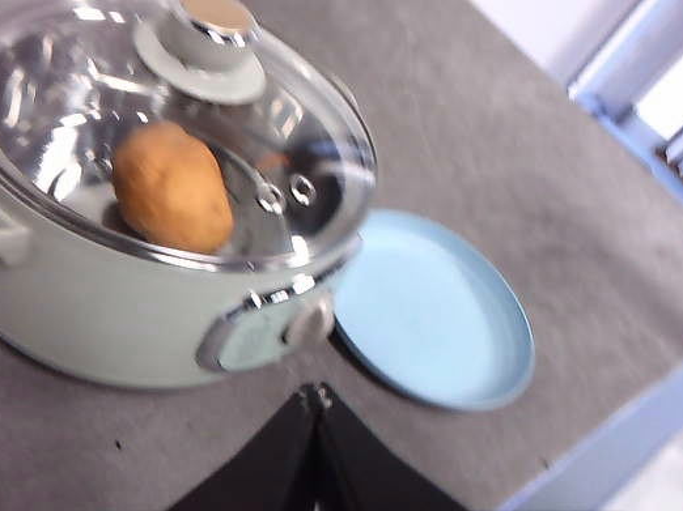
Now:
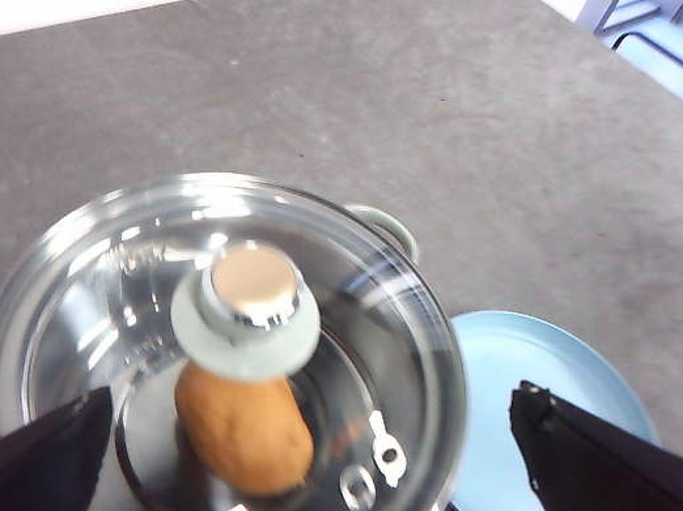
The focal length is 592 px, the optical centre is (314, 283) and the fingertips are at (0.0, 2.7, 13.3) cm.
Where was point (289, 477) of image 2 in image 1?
[207, 236]
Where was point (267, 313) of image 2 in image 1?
[223, 33]
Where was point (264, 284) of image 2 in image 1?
[224, 18]
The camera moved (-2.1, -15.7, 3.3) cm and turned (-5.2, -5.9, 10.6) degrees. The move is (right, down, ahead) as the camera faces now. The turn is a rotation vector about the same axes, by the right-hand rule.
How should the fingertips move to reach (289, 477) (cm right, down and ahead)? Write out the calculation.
Match in image 1: (207, 236)
Lens distortion: small
Corrected for the turn = (207, 236) rotated by (5.2, 5.9, -10.6) degrees = (256, 198)
Disparity in y = 198 - 477 = -279 px
Pixels from centre = 198 - 283 = -85 px
Depth = (focal length · move down - pixels from centre · move ahead) / disparity = (592 · (-15.7) - (-85) · 3.3) / (-279) = (-9294.4 - (-280.5)) / (-279) = -9013.9 / (-279) = 32.3 cm
Right of the camera = (x - centre x) · depth / focal length = (289 - 314) · 32.3 / 592 = -1.4 cm
Down from the camera = (y - centre y) · depth / focal length = (477 - 283) · 32.3 / 592 = 10.6 cm
From the fingertips = (right, down, depth) - fingertips = (-1.4, 10.6, 32.3) - (0.0, 2.7, 13.3) = (-1.4, 7.9, 19.0) cm
Between the fingers? no
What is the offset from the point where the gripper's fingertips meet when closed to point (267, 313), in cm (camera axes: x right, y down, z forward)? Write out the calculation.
Match in image 1: (223, 33)
Lens distortion: small
Corrected for the turn = (223, 33) rotated by (5.2, 5.9, -10.6) degrees = (231, -12)
Disparity in y = -12 - 313 = -325 px
Pixels from centre = -12 - 283 = -295 px
Depth = (focal length · move down - pixels from centre · move ahead) / disparity = (592 · (-15.7) - (-295) · 3.3) / (-325) = (-9294.4 - (-973.5)) / (-325) = -8320.9 / (-325) = 25.6 cm
Right of the camera = (x - centre x) · depth / focal length = (267 - 314) · 25.6 / 592 = -2.0 cm
Down from the camera = (y - centre y) · depth / focal length = (313 - 283) · 25.6 / 592 = 1.3 cm
From the fingertips = (right, down, depth) - fingertips = (-2.0, 1.3, 25.6) - (0.0, 2.7, 13.3) = (-2.0, -1.4, 12.3) cm
Between the fingers? no
